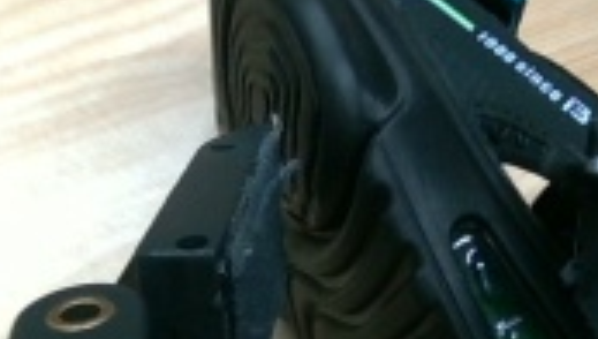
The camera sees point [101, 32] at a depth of 21.1 centimeters.
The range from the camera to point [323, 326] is 13.5 centimeters.
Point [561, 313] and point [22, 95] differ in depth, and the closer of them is point [561, 313].
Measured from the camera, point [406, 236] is 9.7 centimeters away.
